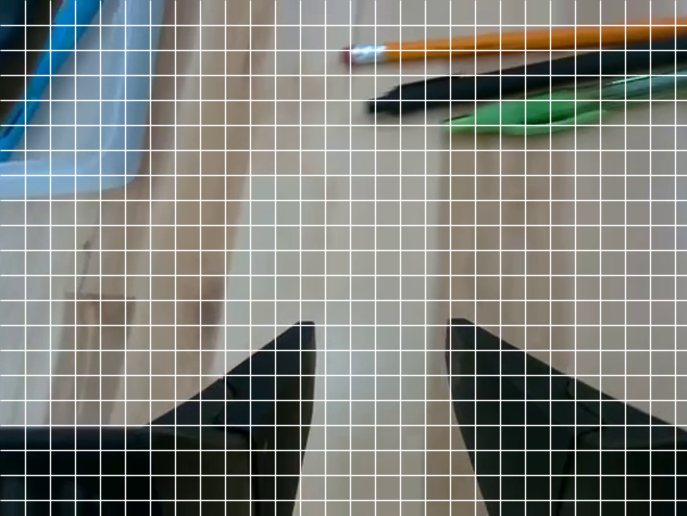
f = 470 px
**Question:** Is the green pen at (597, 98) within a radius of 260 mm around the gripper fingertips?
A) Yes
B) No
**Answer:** A) Yes

